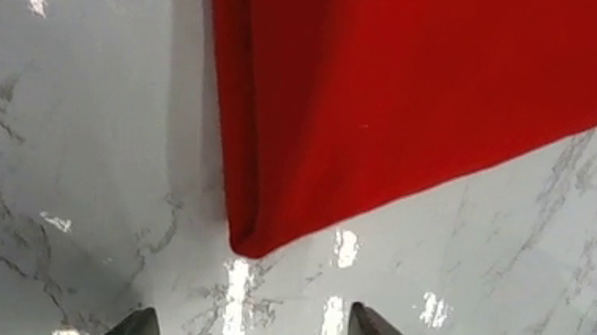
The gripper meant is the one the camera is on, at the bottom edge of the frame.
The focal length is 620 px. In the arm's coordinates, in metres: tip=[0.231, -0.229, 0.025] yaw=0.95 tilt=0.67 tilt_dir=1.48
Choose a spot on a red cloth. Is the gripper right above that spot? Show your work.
Red cloth: at (425, 22)
Spot straight below the gripper: (211, 289)
Offset right in the image ≈ 0.051 m
Offset up in the image ≈ 0.063 m
Image right, in the arm's axes = (cos(yaw), sin(yaw)) = (cos(0.95), sin(0.95)) = (0.582, 0.813)
Image up, in the arm's axes = (-sin(yaw), cos(yaw)) = (-0.813, 0.582)
Move = offset right × image right + offset up × image up = 0.051 × (0.582, 0.813) + 0.063 × (-0.813, 0.582) = (-0.022, 0.078) m
Target = tip + move = (0.231, -0.229) + (-0.022, 0.078) = (0.209, -0.151) m
Distance to move = √((-0.022)² + 0.078²) = 0.081 m
Lined up (within 0.02 m)? 0.081 ≥ 0.02, so no
